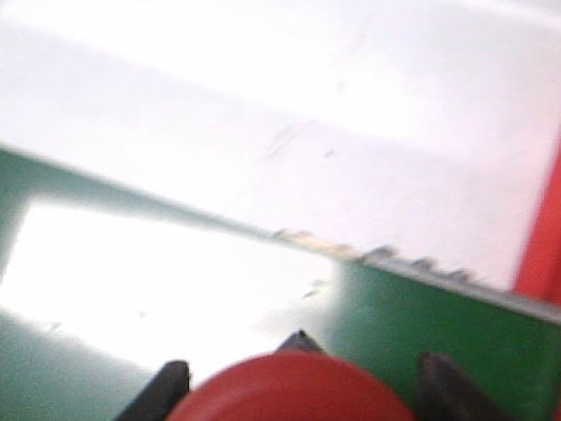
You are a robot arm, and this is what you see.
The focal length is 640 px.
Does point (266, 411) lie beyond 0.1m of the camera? Nope.
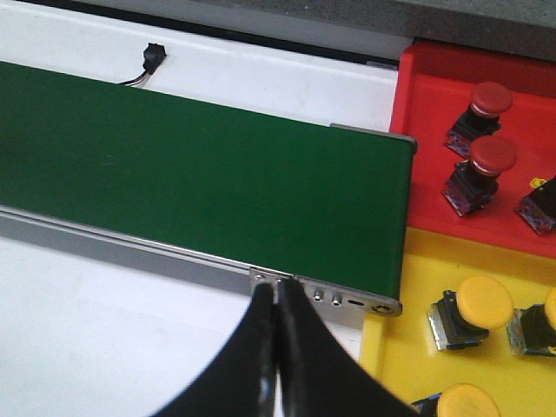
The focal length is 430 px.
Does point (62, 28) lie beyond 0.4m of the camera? Yep.
